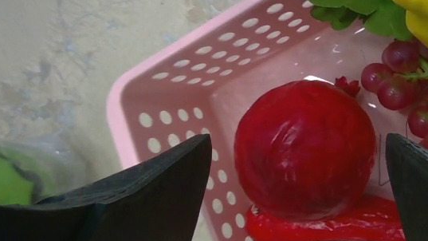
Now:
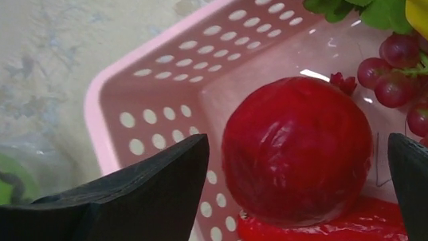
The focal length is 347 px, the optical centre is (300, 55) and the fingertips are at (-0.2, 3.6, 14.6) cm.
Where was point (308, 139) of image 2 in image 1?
[316, 137]
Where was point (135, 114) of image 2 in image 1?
[152, 115]
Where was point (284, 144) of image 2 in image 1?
[294, 141]
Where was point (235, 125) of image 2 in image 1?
[247, 125]
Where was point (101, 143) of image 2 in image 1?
[122, 141]
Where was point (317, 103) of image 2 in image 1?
[324, 104]
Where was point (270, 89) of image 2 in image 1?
[279, 92]
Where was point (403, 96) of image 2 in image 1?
[404, 99]
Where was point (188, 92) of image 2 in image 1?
[200, 95]
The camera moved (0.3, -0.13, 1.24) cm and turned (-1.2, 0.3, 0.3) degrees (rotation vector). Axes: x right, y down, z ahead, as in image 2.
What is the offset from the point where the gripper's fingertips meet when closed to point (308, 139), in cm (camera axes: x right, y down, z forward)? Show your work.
In image 1: (316, 137)
Lens distortion: small
With the camera's turn undone = (316, 137) rotated by (1.2, -0.3, -0.3) degrees = (315, 129)
Parallax in y = 129 − 139 = -10 px
Pixels from centre = 129 − 55 = 74 px
Depth = (focal length × move down − pixels from centre × move ahead) ÷ parallax = (347 × (-0.13) − 74 × 1.24) ÷ (-10) = (-45.11 − 91.76) ÷ (-10) = -136.87 ÷ (-10) = 13.7 cm
Right of the camera = (x − centre x) × depth ÷ focal length = (308 − 300) × 13.7 ÷ 347 = 0.3 cm
Down from the camera = (y − centre y) × depth ÷ focal length = (139 − 55) × 13.7 ÷ 347 = 3.3 cm
From the fingertips = (right, down, depth) − fingertips = (0.3, 3.3, 13.7) − (-0.2, 3.6, 14.6) = (0.5, -0.3, -0.9) cm
Between the fingers? yes
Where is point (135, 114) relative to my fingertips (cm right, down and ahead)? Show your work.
In image 1: (152, 115)
Lens distortion: small
With the camera's turn undone = (152, 115) rotated by (1.2, -0.3, -0.3) degrees = (151, 108)
Parallax in x = 151 − 135 = 16 px
Pixels from centre = 151 − 300 = -149 px
Depth = (focal length × move right − pixels from centre × move ahead) ÷ parallax = (347 × 0.3 − (-149) × 1.24) ÷ 16 = (104.1 − (-184.76)) ÷ 16 = 288.86 ÷ 16 = 18.1 cm
Right of the camera = (x − centre x) × depth ÷ focal length = (135 − 300) × 18.1 ÷ 347 = -8.6 cm
Down from the camera = (y − centre y) × depth ÷ focal length = (114 − 55) × 18.1 ÷ 347 = 3.1 cm
From the fingertips = (right, down, depth) − fingertips = (-8.6, 3.1, 18.1) − (-0.2, 3.6, 14.6) = (-8.4, -0.5, 3.5) cm
Between the fingers? no
